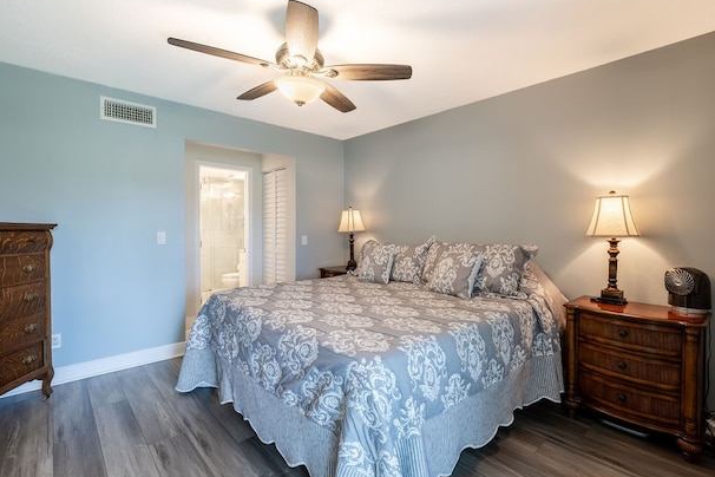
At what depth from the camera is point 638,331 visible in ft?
6.58

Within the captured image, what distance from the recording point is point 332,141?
4.56m

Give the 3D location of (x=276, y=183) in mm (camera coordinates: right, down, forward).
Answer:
(-1103, -749, 4626)

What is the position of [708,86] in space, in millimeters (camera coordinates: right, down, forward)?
(2161, -934, 2094)

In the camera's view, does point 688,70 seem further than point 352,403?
Yes

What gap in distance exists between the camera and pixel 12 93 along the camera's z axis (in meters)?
2.53

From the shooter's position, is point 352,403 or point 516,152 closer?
point 352,403

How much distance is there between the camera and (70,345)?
2.79 meters

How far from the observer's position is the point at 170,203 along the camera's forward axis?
10.8ft

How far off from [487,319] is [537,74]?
1.98 meters

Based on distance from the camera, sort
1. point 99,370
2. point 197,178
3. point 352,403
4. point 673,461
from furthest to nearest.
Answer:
point 197,178
point 99,370
point 673,461
point 352,403

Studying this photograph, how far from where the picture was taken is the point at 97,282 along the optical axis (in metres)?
2.90

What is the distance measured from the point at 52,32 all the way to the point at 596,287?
407cm

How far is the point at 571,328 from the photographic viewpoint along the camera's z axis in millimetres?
2290

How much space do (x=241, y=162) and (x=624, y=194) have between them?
4.27 meters

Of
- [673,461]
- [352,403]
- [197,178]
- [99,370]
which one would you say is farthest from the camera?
[197,178]

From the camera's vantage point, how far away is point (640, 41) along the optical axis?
218 centimetres

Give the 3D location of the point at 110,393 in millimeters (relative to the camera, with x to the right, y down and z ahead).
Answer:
(-1868, 1171, 2572)

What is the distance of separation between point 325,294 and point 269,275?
244cm

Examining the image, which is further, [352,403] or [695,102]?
[695,102]

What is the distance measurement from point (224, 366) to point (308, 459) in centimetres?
103

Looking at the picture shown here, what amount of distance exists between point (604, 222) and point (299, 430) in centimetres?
226

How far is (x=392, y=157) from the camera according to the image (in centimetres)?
402
